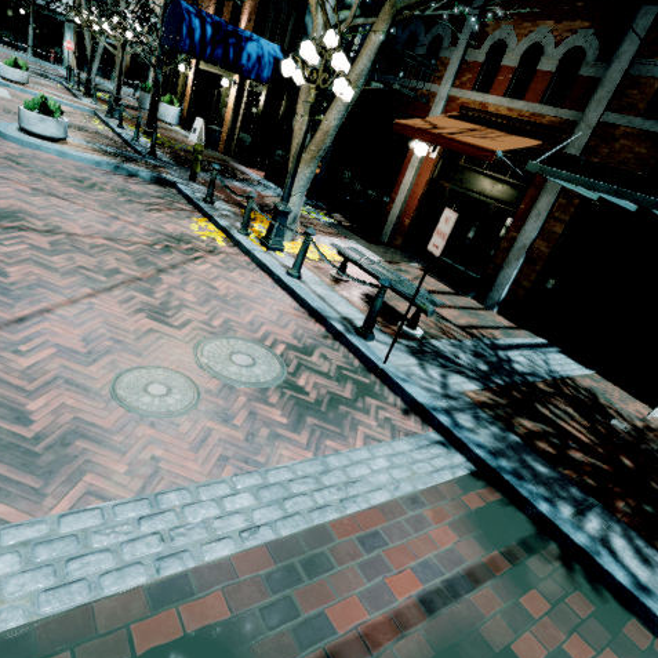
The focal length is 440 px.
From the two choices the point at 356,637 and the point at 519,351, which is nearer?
the point at 356,637

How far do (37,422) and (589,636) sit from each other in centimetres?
424

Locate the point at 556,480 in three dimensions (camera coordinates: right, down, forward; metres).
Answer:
(2.33, 1.57, 4.56)

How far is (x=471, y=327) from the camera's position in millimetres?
8492

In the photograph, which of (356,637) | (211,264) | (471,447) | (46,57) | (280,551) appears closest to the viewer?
(356,637)

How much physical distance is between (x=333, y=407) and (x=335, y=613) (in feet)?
7.24

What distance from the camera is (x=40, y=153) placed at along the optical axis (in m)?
9.79

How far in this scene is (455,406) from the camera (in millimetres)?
5298

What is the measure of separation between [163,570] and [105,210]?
7087mm

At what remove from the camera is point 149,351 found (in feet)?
14.5

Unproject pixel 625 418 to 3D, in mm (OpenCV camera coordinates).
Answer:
(4566, 1397, 6914)

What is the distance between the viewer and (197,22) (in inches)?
515

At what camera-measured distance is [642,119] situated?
812 cm

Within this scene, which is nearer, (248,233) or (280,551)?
(280,551)

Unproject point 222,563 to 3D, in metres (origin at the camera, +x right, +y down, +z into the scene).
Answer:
(-0.66, 1.45, 2.65)

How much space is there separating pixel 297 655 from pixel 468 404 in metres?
3.73

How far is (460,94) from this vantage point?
11506 mm

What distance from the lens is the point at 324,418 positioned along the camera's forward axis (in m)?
4.41

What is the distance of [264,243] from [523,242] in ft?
18.1

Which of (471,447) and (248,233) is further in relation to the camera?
(248,233)

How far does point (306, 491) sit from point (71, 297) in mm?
3448

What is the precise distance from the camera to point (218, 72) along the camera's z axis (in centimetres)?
1950

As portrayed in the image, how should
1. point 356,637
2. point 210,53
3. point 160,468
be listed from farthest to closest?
1. point 210,53
2. point 160,468
3. point 356,637
